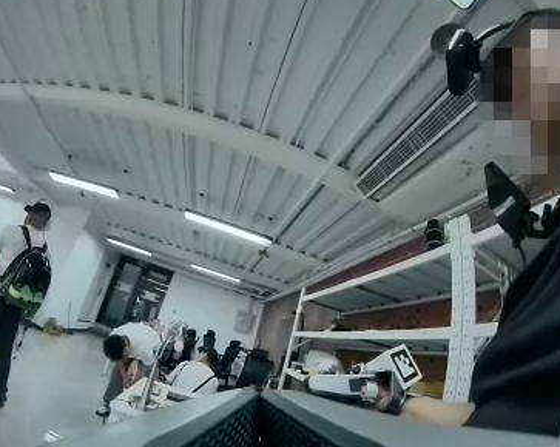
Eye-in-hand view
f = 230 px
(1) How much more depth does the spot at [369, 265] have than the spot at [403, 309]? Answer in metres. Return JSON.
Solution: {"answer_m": 0.89}
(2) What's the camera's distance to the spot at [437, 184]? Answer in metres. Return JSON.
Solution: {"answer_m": 1.71}
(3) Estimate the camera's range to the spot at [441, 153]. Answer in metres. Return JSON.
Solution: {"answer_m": 1.56}
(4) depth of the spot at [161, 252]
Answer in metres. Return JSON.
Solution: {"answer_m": 4.95}
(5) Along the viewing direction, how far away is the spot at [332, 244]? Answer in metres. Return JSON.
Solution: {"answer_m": 3.64}
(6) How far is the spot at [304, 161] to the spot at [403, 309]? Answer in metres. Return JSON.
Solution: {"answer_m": 1.69}
